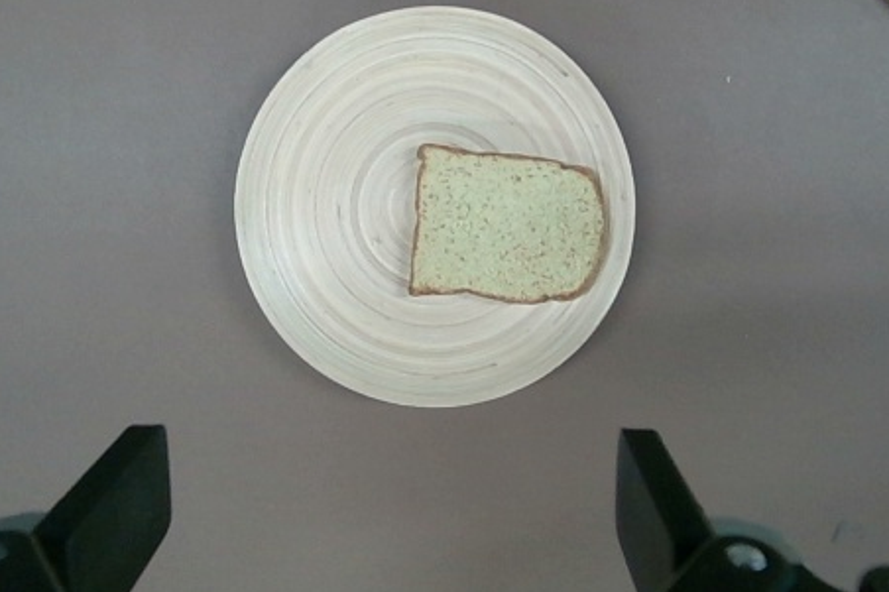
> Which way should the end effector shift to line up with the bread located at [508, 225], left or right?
right
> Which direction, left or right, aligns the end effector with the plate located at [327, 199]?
left
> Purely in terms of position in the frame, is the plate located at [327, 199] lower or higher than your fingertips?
higher
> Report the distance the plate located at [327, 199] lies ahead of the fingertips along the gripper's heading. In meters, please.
~0.438 m
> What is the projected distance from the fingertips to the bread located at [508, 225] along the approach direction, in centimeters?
~41.4 cm
